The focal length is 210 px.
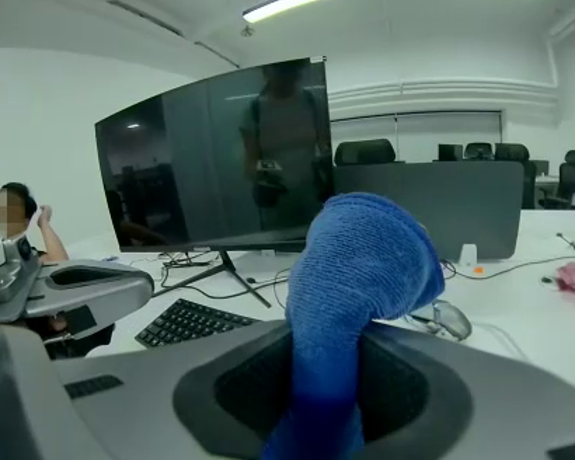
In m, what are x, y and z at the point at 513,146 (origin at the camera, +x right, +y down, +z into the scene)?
(1.847, -0.680, 1.068)

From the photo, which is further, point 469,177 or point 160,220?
point 160,220

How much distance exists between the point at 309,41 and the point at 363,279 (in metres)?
4.01

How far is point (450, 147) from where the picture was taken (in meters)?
2.11

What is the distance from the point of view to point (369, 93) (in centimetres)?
243.8

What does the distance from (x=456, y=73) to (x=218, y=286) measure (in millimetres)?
3572

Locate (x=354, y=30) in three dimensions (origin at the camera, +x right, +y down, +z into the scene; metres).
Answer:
(0.882, -2.997, 2.288)

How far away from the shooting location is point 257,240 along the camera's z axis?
44.7 cm

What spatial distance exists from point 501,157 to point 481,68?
1.85 meters

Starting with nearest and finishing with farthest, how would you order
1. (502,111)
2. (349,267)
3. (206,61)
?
(349,267) < (502,111) < (206,61)

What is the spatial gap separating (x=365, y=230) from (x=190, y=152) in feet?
1.43

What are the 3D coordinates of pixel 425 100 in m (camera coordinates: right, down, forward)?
(1.984, -1.924, 2.368)

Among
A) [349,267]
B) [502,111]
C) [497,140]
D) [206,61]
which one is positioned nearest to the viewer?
[349,267]

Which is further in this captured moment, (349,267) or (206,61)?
(206,61)

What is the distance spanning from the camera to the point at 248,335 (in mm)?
80

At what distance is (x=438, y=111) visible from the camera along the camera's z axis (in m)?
2.44

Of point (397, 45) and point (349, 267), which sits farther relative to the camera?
point (397, 45)

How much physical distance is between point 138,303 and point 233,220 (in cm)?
29.0

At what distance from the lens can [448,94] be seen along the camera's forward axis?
6.894 feet

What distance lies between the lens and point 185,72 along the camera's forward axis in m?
2.50

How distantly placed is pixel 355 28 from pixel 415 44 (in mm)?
939

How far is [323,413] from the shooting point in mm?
81

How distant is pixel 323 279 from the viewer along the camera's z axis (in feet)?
0.28
